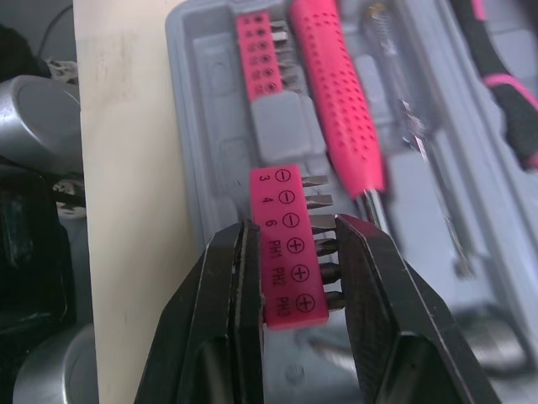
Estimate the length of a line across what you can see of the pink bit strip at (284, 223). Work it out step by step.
Real span ≈ 4.9 cm
Opposite edges: (277, 167), (298, 327)
Span in pixels = sqrt((298 - 277)^2 + (327 - 167)^2) = 161 px
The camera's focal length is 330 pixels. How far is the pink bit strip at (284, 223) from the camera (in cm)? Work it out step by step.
Distance from the camera = focal length * real span / span in pixels = 330 * 4.9 / 161 = 10.0 cm
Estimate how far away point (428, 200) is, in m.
0.127
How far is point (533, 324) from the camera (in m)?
0.111
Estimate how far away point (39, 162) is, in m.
0.326
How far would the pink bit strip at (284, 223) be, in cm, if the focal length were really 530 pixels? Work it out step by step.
Distance from the camera = focal length * real span / span in pixels = 530 * 4.9 / 161 = 16.1 cm
